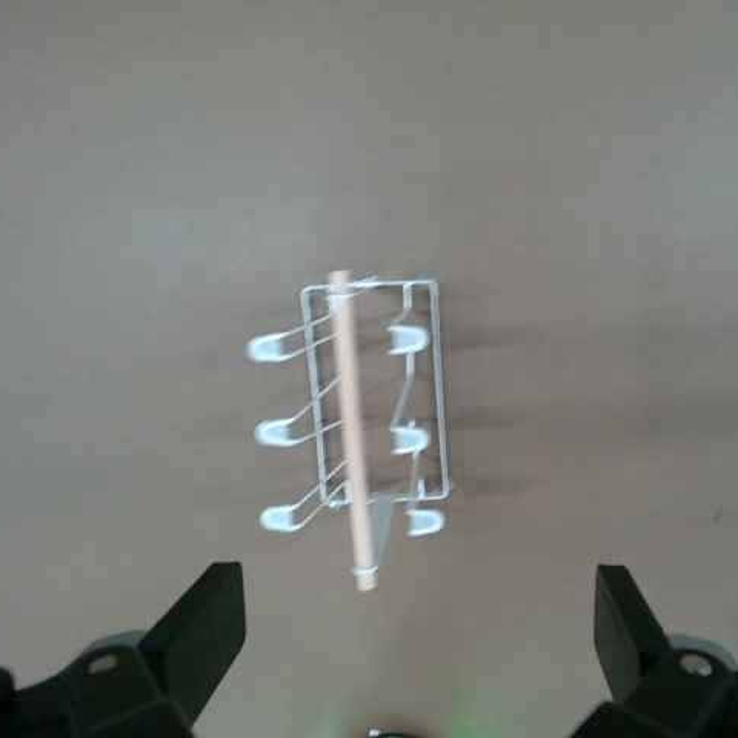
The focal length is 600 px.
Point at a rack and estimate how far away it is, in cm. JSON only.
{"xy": [289, 518], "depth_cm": 48.2}
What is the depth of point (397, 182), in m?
0.584
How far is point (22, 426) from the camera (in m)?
0.624
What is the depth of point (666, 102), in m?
0.573
